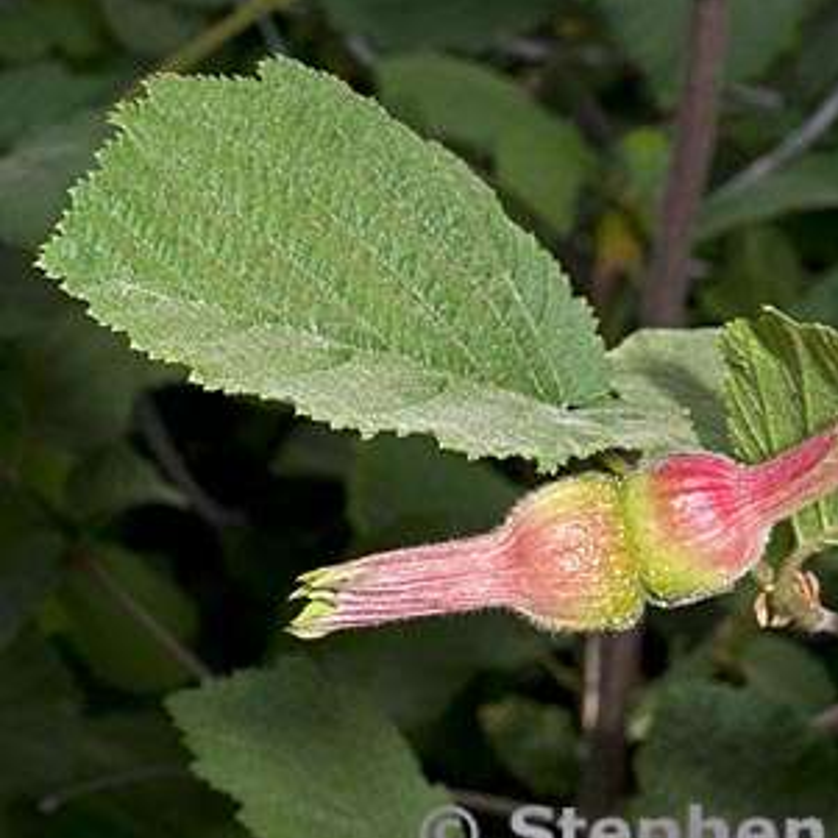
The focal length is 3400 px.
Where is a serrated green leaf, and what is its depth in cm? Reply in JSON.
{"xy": [338, 271], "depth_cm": 35.0}
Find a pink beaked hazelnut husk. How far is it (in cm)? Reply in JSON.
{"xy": [602, 541], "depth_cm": 33.8}
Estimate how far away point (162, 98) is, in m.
0.35
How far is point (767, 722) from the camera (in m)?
0.51
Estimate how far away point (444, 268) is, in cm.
35.7
